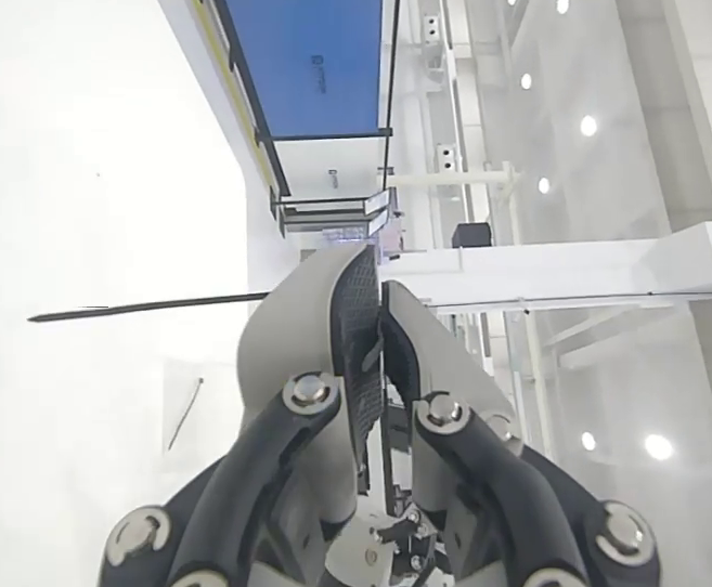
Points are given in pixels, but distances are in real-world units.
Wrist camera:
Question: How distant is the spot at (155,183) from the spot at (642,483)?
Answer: Somewhere around 15.1 feet.

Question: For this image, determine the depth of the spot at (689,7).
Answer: I'd say 10.4 feet.

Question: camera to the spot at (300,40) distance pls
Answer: Maybe 7.6 feet.

